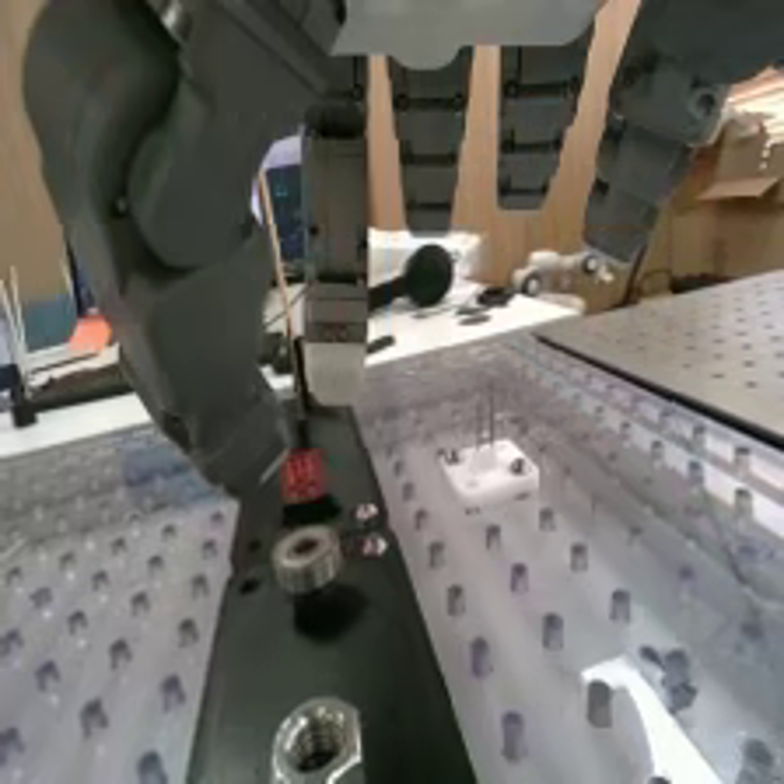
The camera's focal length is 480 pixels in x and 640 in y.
**Taking image rows numbered from the top, is the row of the glossy hex nut at (x=320, y=743) minus the row of the bearing positive or negative?**
positive

**Reading the photo as a north-up map, which of the bearing or the glossy hex nut at (x=320, y=743) would you reach first when walking in from its northern edge?**
the bearing

